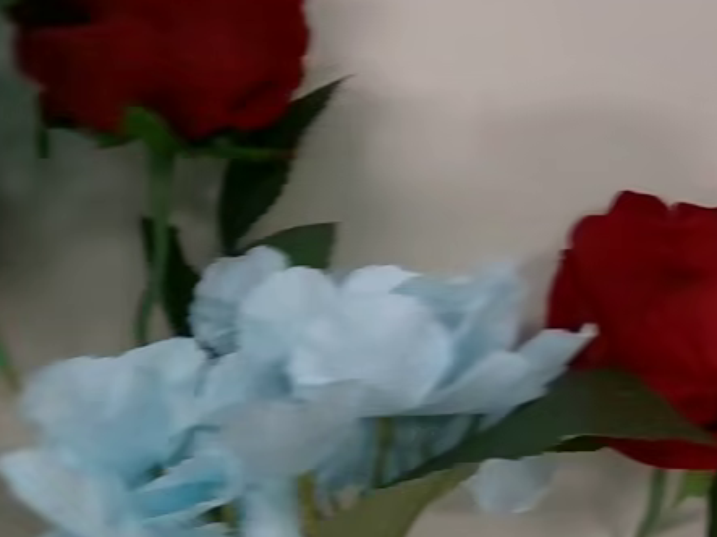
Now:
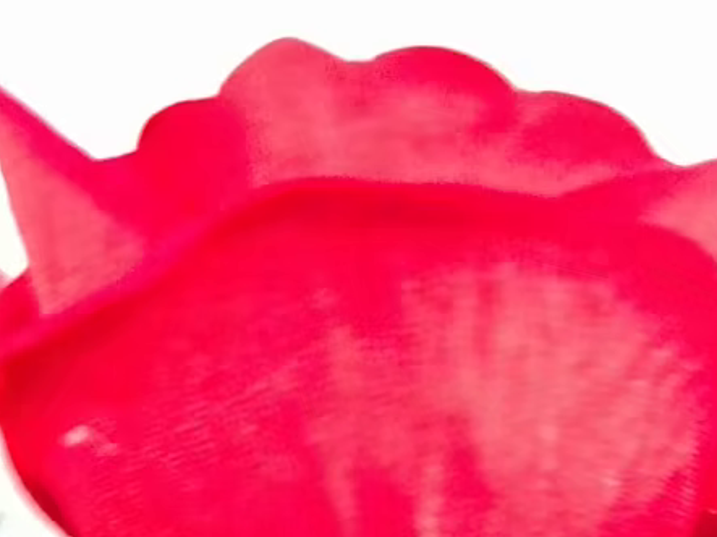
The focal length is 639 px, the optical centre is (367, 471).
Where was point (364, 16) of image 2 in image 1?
out of view
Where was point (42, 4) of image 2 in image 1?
out of view
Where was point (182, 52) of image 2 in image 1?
out of view
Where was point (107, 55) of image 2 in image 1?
out of view
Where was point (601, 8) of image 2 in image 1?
out of view
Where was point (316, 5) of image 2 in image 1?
out of view
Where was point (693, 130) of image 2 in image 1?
out of view
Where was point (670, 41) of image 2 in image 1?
out of view
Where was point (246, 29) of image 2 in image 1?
out of view
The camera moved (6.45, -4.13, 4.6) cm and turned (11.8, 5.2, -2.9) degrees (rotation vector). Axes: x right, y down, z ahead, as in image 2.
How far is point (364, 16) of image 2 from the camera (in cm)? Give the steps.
In image 1: out of view, so can't triangulate
Estimated depth ~ 16.3 cm
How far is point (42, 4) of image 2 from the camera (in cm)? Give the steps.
In image 1: out of view, so can't triangulate
Estimated depth ~ 16.7 cm
